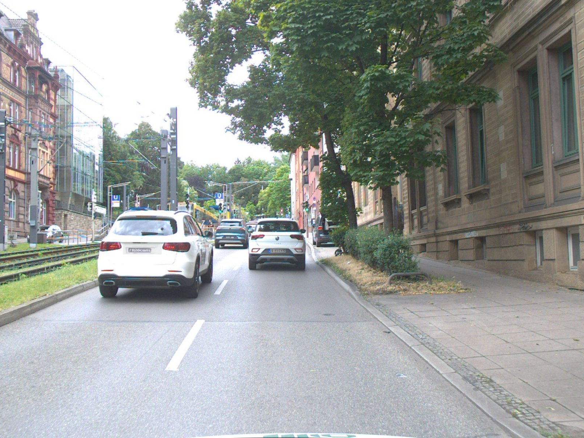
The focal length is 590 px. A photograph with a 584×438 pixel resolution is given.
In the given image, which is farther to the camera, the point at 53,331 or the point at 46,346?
the point at 53,331

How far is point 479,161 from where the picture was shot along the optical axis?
53.2ft

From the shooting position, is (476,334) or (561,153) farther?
(561,153)

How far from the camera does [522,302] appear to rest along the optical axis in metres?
9.78

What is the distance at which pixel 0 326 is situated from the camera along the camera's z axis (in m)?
8.13

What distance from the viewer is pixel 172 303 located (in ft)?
34.9

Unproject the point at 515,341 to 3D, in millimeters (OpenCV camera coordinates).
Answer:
(2644, 1381, 7037)

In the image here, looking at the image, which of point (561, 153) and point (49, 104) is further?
point (49, 104)

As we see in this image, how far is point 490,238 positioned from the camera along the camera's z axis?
14923 mm

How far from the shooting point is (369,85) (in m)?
10.9

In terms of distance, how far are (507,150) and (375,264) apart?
403cm

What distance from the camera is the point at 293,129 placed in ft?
76.9

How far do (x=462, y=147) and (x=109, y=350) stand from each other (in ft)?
41.6

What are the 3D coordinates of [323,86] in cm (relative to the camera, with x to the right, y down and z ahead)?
(77, -310, 1443)

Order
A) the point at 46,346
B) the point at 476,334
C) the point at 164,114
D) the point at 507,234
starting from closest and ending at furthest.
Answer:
the point at 46,346 < the point at 476,334 < the point at 507,234 < the point at 164,114

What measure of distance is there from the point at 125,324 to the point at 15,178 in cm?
5065

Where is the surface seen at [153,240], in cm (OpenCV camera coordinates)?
(-238, 36, 1007)

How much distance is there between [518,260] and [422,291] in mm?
3025

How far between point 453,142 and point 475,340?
39.5 ft

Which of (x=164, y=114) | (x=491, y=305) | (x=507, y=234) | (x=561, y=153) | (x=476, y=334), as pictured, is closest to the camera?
(x=476, y=334)

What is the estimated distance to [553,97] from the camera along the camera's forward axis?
11688mm

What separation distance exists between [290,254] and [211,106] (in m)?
6.34

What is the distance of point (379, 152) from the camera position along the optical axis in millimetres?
11784
